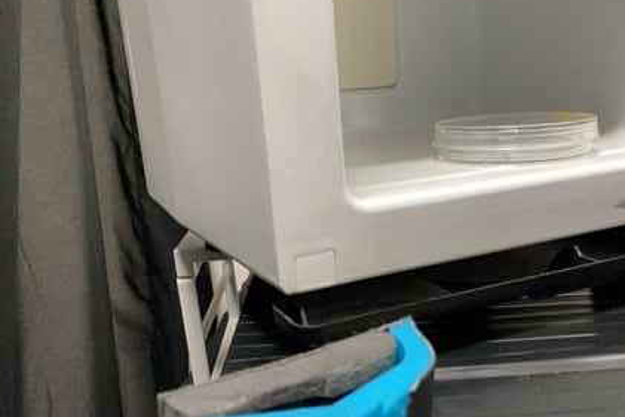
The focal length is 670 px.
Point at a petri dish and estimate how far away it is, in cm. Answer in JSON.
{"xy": [529, 137], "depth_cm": 35.8}
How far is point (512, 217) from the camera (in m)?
0.33
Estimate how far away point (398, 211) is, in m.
0.30
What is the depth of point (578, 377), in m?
0.28
